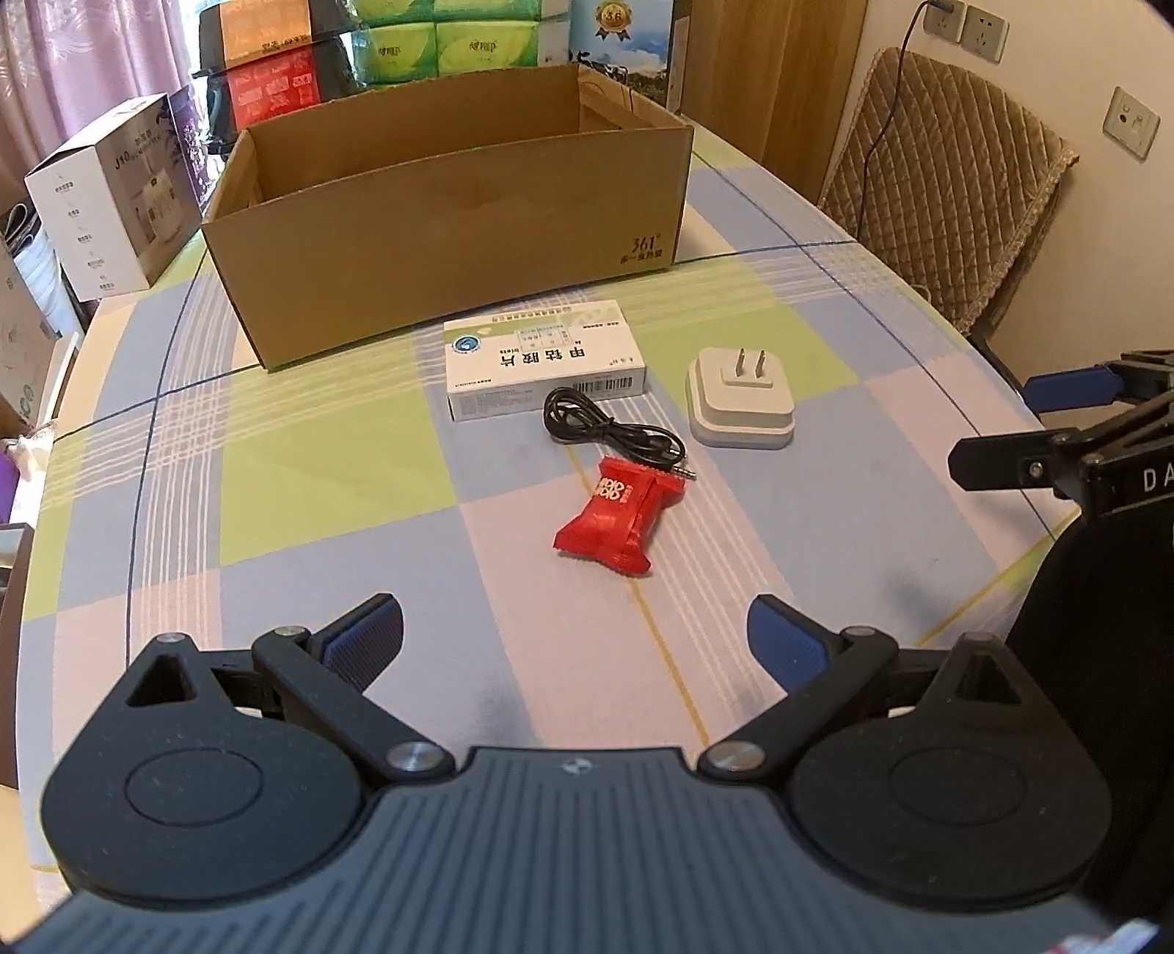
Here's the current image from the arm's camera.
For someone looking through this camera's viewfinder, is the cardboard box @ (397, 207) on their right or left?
left

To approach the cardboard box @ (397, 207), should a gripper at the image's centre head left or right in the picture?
left

